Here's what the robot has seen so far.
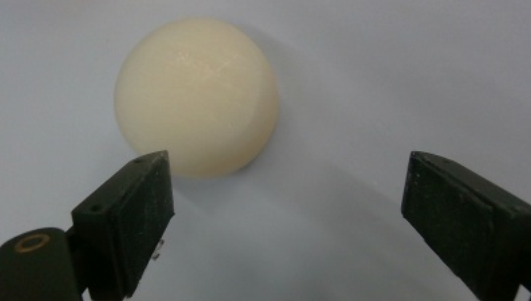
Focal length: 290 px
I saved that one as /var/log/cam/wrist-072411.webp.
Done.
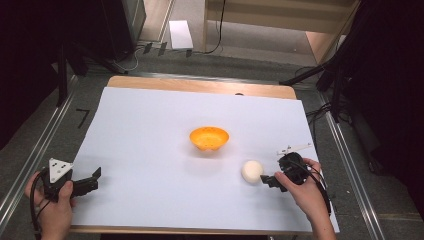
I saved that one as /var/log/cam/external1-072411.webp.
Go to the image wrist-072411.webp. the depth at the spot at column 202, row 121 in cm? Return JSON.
{"answer_cm": 10.6}
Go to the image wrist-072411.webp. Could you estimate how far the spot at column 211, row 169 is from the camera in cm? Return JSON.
{"answer_cm": 11.1}
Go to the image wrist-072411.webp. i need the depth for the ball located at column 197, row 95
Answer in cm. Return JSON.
{"answer_cm": 10.7}
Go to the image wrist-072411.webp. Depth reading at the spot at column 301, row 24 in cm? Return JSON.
{"answer_cm": 14.6}
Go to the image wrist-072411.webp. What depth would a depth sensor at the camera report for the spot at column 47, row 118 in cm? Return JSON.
{"answer_cm": 15.6}
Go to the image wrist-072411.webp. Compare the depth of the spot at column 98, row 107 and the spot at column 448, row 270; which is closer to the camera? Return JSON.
{"answer": "spot at column 448, row 270"}
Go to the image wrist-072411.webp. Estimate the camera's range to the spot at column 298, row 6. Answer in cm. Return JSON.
{"answer_cm": 14.8}
